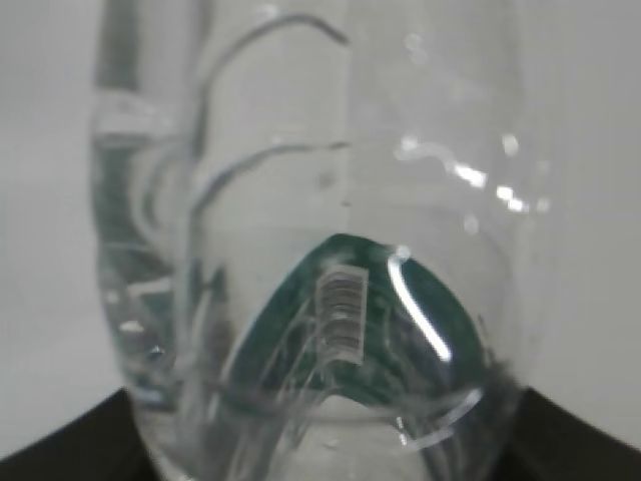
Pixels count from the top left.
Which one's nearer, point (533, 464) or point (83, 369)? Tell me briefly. Point (533, 464), it seems.
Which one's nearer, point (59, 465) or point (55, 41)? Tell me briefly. Point (59, 465), it seems.
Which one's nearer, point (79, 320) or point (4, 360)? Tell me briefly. Point (4, 360), it seems.
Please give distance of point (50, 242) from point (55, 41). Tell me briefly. Approximately 9.6 cm.
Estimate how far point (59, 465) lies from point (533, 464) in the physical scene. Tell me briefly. Estimated: 5.8 cm.
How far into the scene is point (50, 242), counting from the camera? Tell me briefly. It's roughly 24.7 cm from the lens.
